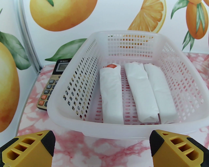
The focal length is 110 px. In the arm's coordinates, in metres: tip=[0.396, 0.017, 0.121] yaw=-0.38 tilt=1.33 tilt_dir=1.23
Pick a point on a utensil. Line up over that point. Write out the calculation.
Utensil: pixel (111, 66)
Where the gripper would land: (105, 156)
Gap right in the picture ≈ 0.033 m
Gap up in the picture ≈ 0.221 m
Picture right, in the arm's axes = (cos(yaw), sin(yaw)) = (cos(-0.38), sin(-0.38)) = (0.929, -0.371)
Picture up, in the arm's axes = (-sin(yaw), cos(yaw)) = (0.371, 0.929)
Move = gap right × picture right + gap up × picture up = 0.033 × (0.929, -0.371) + 0.221 × (0.371, 0.929) = (0.113, 0.193) m
Target = tip + move = (0.396, 0.017) + (0.113, 0.193) = (0.509, 0.210) m
Distance to move = √(0.113² + 0.193²) = 0.224 m
Lined up before moving (within 0.02 m)? 0.224 ≥ 0.02, so no
